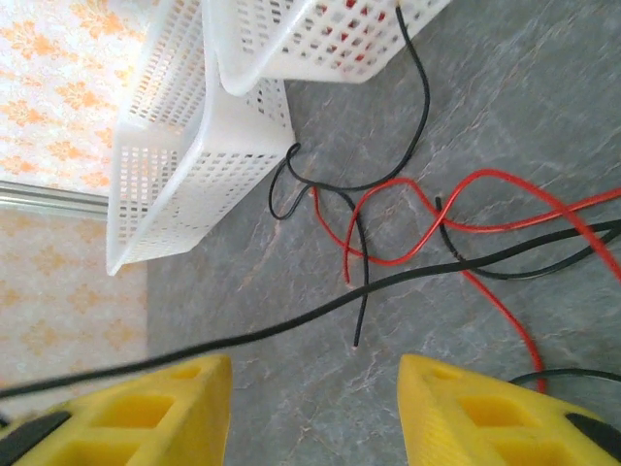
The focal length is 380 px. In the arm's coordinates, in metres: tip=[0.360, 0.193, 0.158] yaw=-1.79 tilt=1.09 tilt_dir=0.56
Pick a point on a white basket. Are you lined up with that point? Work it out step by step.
White basket: at (195, 146)
Spot straight below the gripper: (558, 346)
Gap right in the picture ~ -0.179 m
Gap up in the picture ~ 0.136 m
Picture right, in the arm's axes = (cos(yaw), sin(yaw)) = (cos(-1.79), sin(-1.79)) = (-0.217, -0.976)
Picture up, in the arm's axes = (-sin(yaw), cos(yaw)) = (0.976, -0.217)
Move = gap right * picture right + gap up * picture up = -0.179 * (-0.217, -0.976) + 0.136 * (0.976, -0.217) = (0.172, 0.145) m
Target = tip + move = (0.360, 0.193) + (0.172, 0.145) = (0.532, 0.338) m
Length of the move = sqrt(0.172**2 + 0.145**2) = 0.225 m
Lined up (within 0.02 m)? 0.225 >= 0.02, so no
